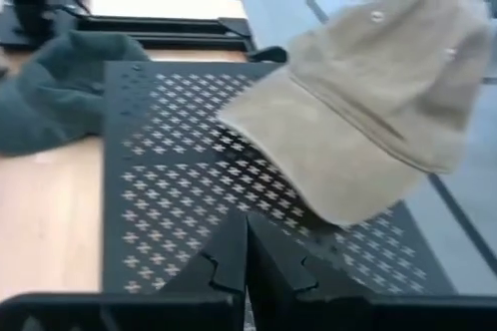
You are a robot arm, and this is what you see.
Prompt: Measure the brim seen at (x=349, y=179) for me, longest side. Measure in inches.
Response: 5.9 inches

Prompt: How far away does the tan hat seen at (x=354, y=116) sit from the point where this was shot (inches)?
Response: 10.2 inches

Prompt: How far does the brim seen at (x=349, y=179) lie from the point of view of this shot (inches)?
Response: 9.7 inches

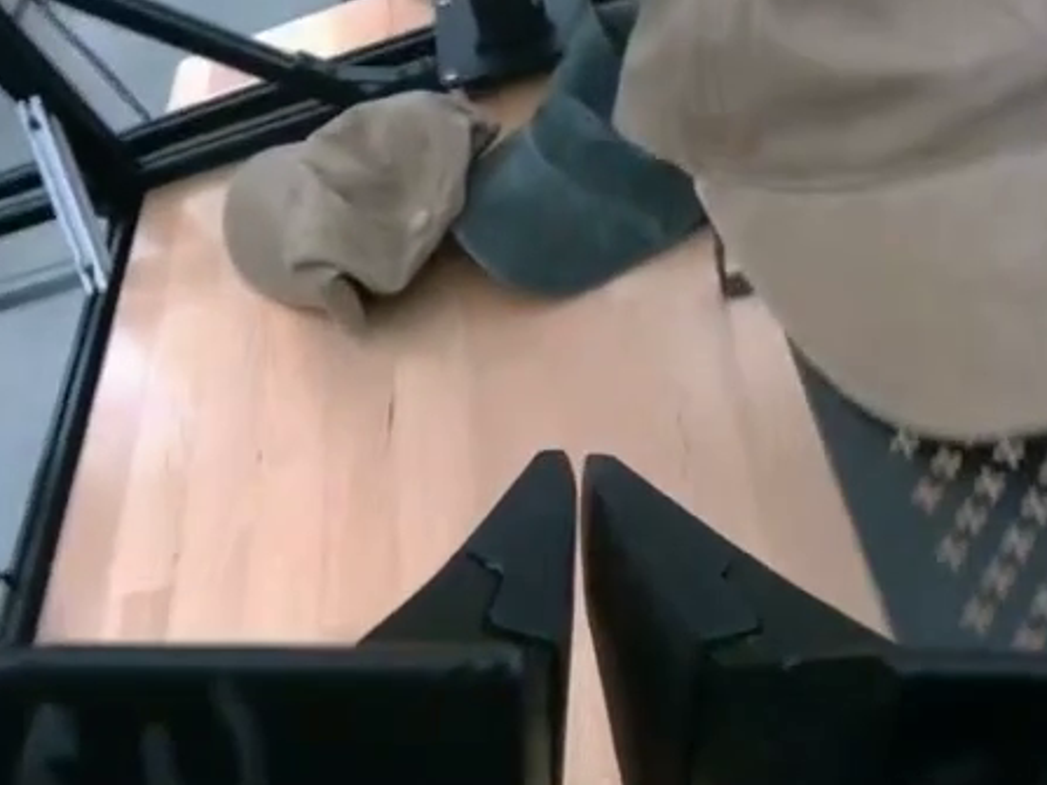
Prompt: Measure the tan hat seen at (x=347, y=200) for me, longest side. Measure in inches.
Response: 6.9 inches

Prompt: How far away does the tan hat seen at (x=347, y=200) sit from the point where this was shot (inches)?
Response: 18.8 inches

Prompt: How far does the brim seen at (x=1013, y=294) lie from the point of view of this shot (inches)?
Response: 8.2 inches

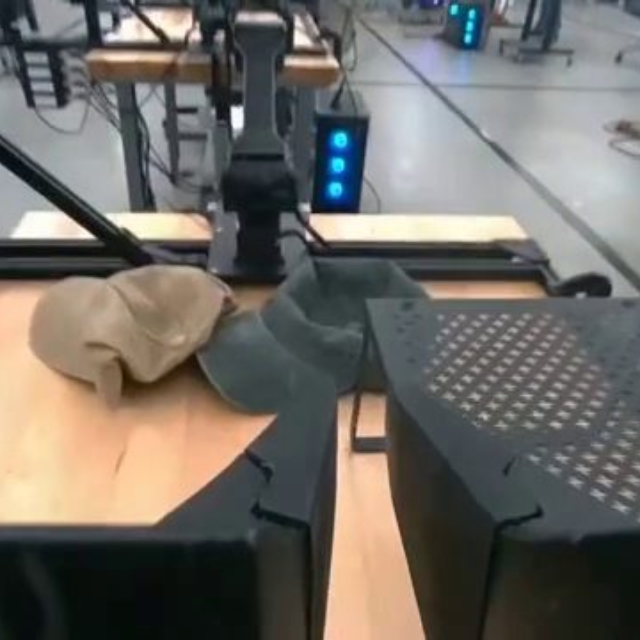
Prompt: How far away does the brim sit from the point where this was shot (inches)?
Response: 21.1 inches

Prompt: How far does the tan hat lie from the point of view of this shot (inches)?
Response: 20.5 inches

